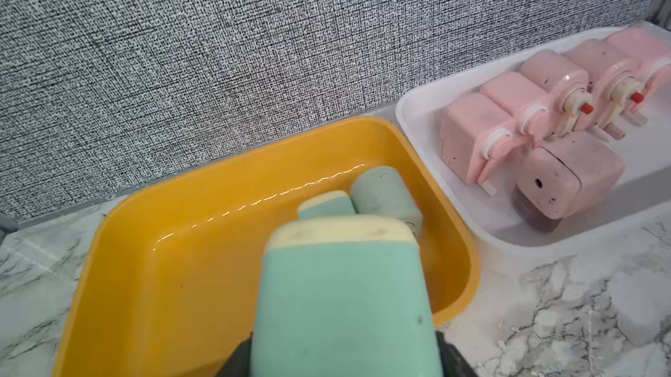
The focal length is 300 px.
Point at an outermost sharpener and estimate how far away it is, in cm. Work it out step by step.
Position in the image: (568, 174)
Edges: (544, 144), (583, 209)
Span in pixels = √((583 - 544)² + (209 - 144)²) = 76 px
Physical span ≈ 6.8 cm
Distance from the camera = focal length × physical span / span in pixels = 300 × 6.8 / 76 = 26.8 cm
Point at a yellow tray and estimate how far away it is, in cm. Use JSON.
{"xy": [166, 296], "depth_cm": 33.7}
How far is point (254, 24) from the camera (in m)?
0.43
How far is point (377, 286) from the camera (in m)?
0.08
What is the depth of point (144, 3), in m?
0.38
